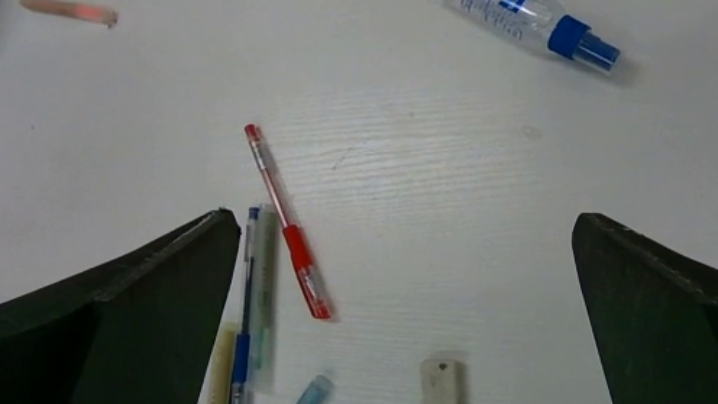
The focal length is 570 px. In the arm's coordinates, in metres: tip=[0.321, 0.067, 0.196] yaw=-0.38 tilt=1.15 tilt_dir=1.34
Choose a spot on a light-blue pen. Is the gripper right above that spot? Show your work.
Light-blue pen: pixel (314, 396)
Spot straight below the gripper: (519, 265)
Error right in the picture ≈ -0.127 m
Error up in the picture ≈ -0.076 m
Picture right, in the arm's axes = (cos(yaw), sin(yaw)) = (cos(-0.38), sin(-0.38)) = (0.929, -0.371)
Picture up, in the arm's axes = (-sin(yaw), cos(yaw)) = (0.371, 0.929)
Move = error right * picture right + error up * picture up = -0.127 * (0.929, -0.371) + (-0.076) * (0.371, 0.929) = (-0.146, -0.023) m
Target = tip + move = (0.321, 0.067) + (-0.146, -0.023) = (0.175, 0.044) m
Length of the move = sqrt((-0.146)^2 + (-0.023)^2) = 0.148 m
Lined up (within 0.02 m)? 0.148 >= 0.02, so no
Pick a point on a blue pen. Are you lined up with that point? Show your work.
Blue pen: pixel (241, 348)
Spot straight below the gripper: (519, 265)
Error right in the picture ≈ -0.181 m
Error up in the picture ≈ -0.049 m
Picture right, in the arm's axes = (cos(yaw), sin(yaw)) = (cos(-0.38), sin(-0.38)) = (0.929, -0.371)
Picture up, in the arm's axes = (-sin(yaw), cos(yaw)) = (0.371, 0.929)
Move = error right * picture right + error up * picture up = -0.181 * (0.929, -0.371) + (-0.049) * (0.371, 0.929) = (-0.186, 0.022) m
Target = tip + move = (0.321, 0.067) + (-0.186, 0.022) = (0.135, 0.089) m
Length of the move = sqrt((-0.186)^2 + 0.022^2) = 0.187 m
Lined up (within 0.02 m)? 0.187 >= 0.02, so no
